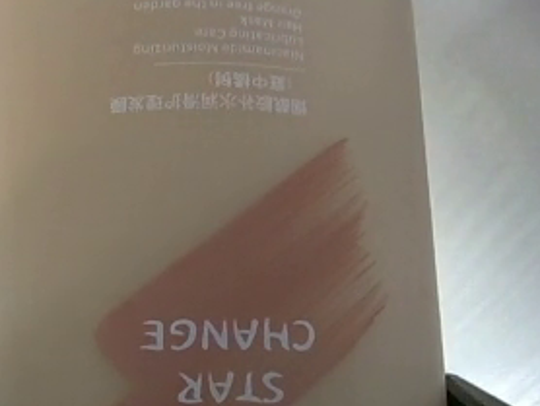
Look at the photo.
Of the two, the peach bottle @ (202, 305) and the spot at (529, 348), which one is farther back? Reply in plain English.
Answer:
Of the peach bottle @ (202, 305) and the spot at (529, 348), the more remote from the camera is the spot at (529, 348).
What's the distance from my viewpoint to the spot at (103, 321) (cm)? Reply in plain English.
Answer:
The distance between the lens and the spot at (103, 321) is 10.4 centimetres.
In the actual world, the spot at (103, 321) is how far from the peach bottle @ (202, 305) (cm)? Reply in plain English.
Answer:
The spot at (103, 321) and the peach bottle @ (202, 305) sit about 1.4 centimetres from each other.
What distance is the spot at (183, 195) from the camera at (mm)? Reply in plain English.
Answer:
The spot at (183, 195) sits 109 millimetres from the camera.
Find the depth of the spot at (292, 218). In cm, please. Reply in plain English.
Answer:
The camera is separated from the spot at (292, 218) by 11.1 centimetres.
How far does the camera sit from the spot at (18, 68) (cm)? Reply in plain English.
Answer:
From the viewpoint of this photo, the spot at (18, 68) is 11.9 centimetres away.
